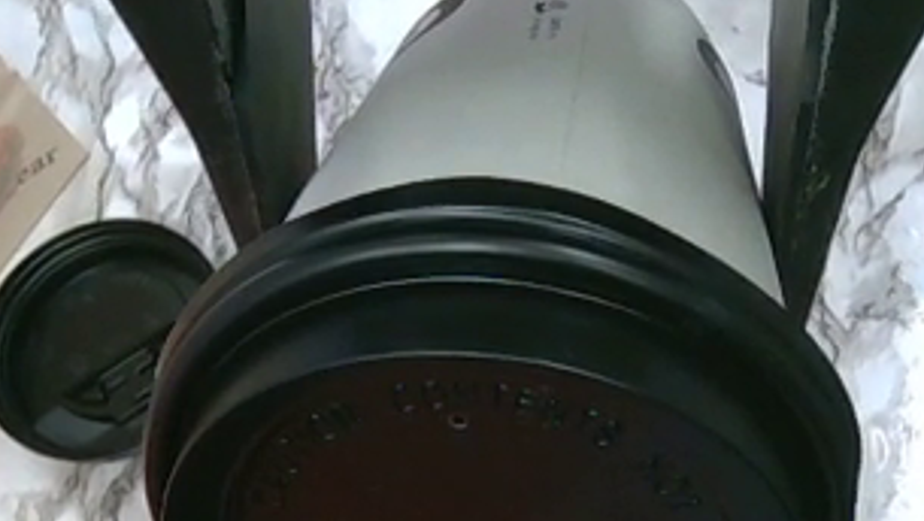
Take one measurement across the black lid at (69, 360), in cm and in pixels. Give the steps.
Physical size ~ 8.8 cm
Edge pixels: (34, 447), (126, 223)
Size in the image = sqrt((126 - 34)**2 + (447 - 223)**2) = 242 px
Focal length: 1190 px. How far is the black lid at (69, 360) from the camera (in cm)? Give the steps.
Distance = focal length * physical size / size in the image = 1190 * 8.8 / 242 = 43.3 cm
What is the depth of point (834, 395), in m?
0.13
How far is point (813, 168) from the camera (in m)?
0.16
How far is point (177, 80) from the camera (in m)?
0.15
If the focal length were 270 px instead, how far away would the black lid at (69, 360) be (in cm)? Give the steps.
Distance = focal length * physical size / size in the image = 270 * 8.8 / 242 = 9.8 cm
